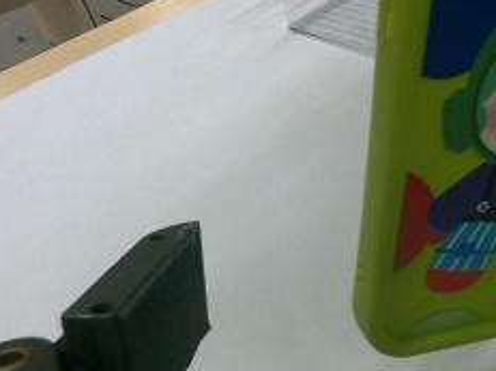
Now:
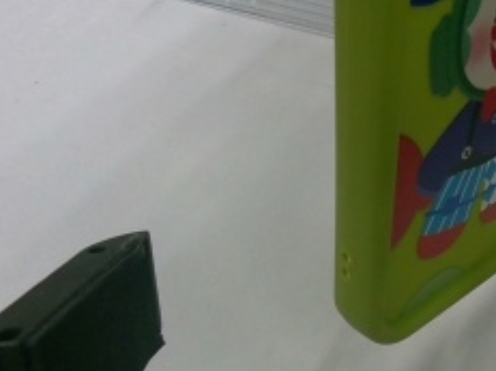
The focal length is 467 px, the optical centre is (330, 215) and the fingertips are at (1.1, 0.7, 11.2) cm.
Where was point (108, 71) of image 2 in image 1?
[238, 99]
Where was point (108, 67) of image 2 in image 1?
[239, 95]
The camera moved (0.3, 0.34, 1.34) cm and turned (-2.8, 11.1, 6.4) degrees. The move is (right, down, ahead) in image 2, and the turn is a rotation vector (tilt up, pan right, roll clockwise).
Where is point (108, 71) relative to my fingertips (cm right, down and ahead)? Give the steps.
Same point in image 1: (238, 99)
Lens distortion: small, but there's too little parallax to triangulate reliably
Depth ≈ 27.0 cm
Right of the camera ≈ -13.0 cm
Down from the camera ≈ -8.4 cm
Offset = (right, down, depth) - fingertips = (-13.0, -8.4, 27.0) - (1.1, 0.7, 11.2) = (-14.1, -9.1, 15.8) cm
Between the fingers? no
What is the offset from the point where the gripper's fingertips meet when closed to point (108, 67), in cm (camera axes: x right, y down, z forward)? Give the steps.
Same point in image 1: (239, 95)
Lens distortion: small, but there's too little parallax to triangulate reliably
Depth ≈ 27.3 cm
Right of the camera ≈ -13.1 cm
Down from the camera ≈ -8.8 cm
Offset = (right, down, depth) - fingertips = (-13.1, -8.8, 27.3) - (1.1, 0.7, 11.2) = (-14.2, -9.5, 16.1) cm
Between the fingers? no
